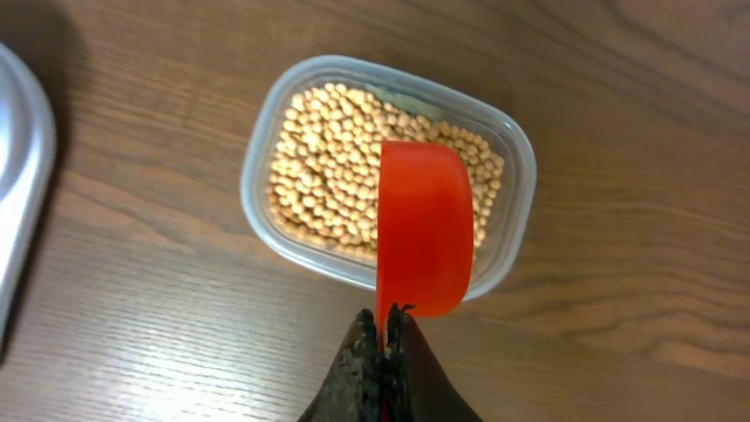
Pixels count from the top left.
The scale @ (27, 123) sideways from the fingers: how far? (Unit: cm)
left by 21.3
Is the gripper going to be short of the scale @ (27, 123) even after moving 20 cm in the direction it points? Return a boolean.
false
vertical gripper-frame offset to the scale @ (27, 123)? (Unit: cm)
up by 2.3
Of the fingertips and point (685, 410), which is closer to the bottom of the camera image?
point (685, 410)
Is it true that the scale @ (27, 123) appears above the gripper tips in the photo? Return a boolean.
true
